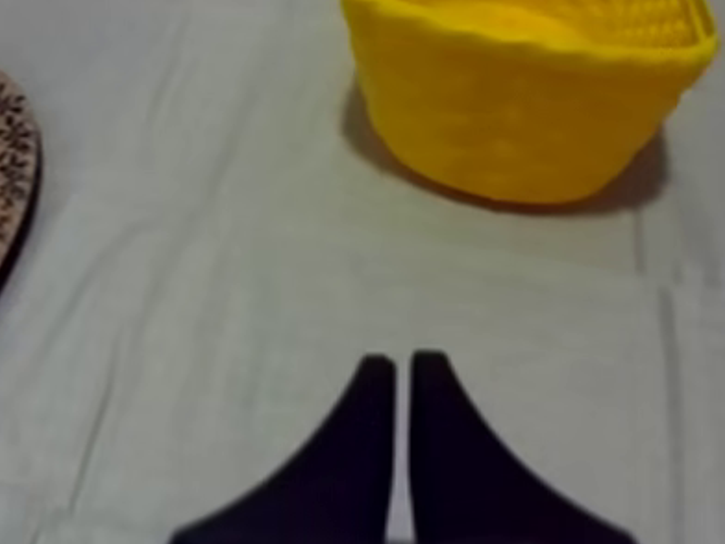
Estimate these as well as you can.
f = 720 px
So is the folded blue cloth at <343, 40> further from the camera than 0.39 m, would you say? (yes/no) I can't find the folded blue cloth in this picture.
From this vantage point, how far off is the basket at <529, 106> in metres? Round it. 0.29 m
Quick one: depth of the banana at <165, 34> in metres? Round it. I can't see the banana here.
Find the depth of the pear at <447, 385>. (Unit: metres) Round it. I don't see the pear anywhere in the frame.
